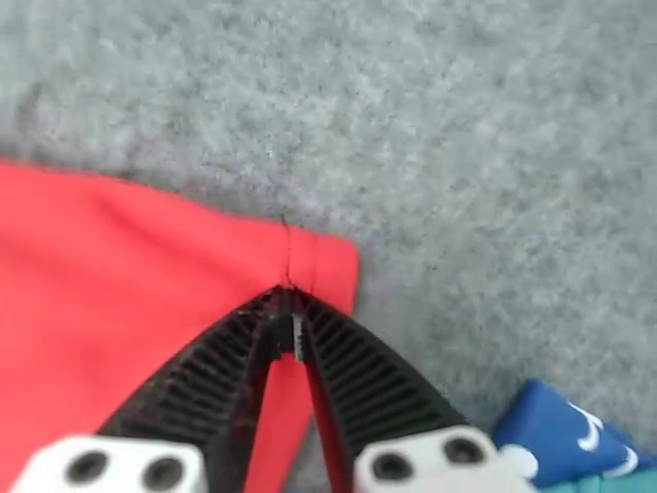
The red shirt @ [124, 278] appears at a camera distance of 11.5 centimetres.
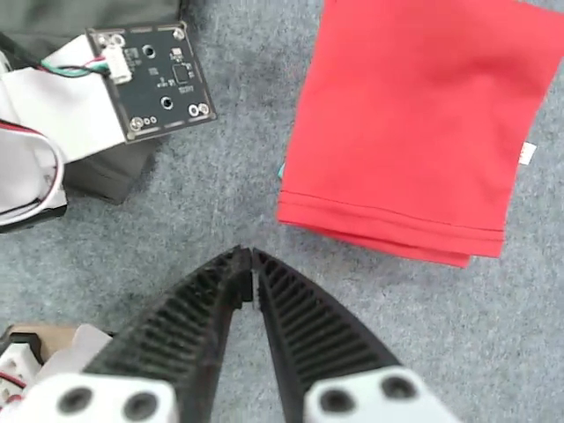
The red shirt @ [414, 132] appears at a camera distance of 25.1 centimetres.
